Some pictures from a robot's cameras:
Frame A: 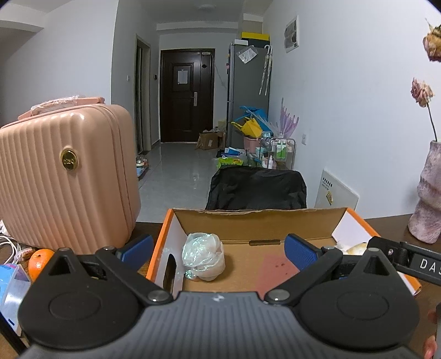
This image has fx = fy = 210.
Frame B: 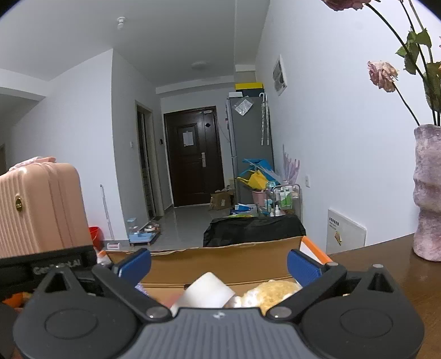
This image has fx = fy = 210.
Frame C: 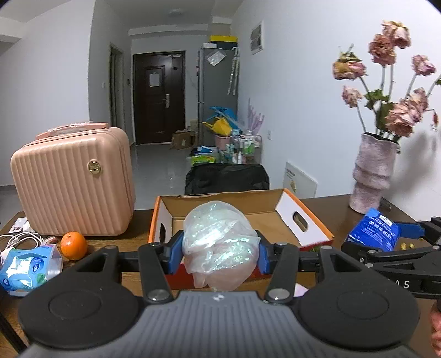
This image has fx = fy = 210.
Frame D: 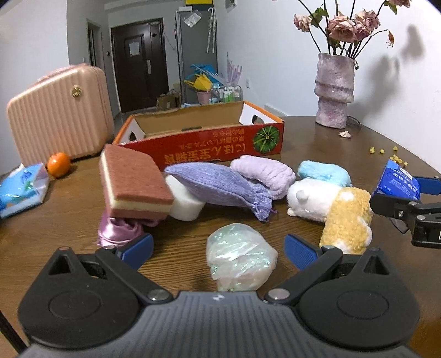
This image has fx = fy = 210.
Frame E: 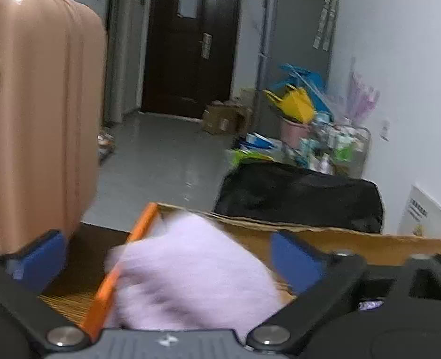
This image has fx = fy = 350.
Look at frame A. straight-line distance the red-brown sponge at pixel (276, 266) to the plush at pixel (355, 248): 13.2 cm
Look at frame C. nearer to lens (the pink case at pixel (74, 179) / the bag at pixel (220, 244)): the bag
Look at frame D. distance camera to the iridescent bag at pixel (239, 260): 15.2 cm
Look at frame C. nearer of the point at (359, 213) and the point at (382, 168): the point at (382, 168)
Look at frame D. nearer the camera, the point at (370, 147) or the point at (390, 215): the point at (390, 215)
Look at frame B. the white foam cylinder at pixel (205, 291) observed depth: 14.9 cm
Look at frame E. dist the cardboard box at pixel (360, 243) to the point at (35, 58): 29.8 cm
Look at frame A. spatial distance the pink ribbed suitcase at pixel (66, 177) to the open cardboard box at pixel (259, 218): 29.6 cm
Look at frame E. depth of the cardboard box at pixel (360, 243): 29.9 cm
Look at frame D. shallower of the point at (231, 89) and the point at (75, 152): the point at (75, 152)
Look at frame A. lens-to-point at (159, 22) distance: 309.8 cm
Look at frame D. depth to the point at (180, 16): 210.7 cm
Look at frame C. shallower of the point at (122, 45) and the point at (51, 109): the point at (51, 109)
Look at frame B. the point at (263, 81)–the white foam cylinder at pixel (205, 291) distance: 300.4 cm
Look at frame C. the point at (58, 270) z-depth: 28.4 cm
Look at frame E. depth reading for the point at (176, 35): 419.5 cm
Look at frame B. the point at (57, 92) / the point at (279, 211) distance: 342.1 cm
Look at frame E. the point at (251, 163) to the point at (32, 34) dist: 87.9 cm
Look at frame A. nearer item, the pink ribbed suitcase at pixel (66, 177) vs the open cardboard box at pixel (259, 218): the pink ribbed suitcase
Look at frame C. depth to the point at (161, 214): 43.1 cm
